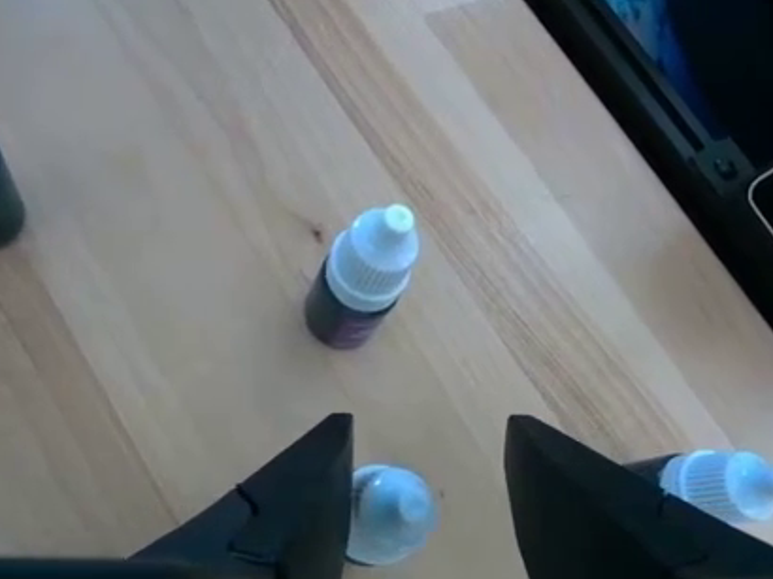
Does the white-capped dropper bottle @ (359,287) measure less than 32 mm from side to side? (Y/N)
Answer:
Y
